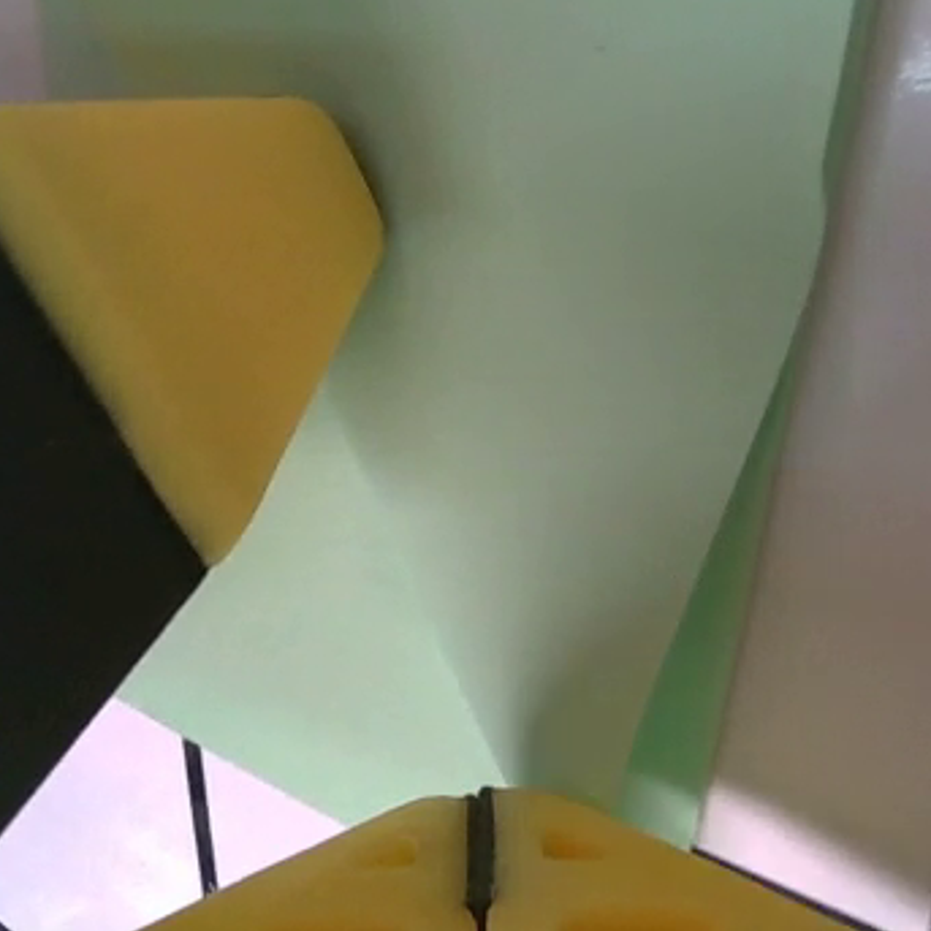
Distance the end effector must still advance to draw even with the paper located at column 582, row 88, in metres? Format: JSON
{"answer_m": 0.022}
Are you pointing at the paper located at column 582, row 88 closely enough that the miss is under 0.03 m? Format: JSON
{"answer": false}
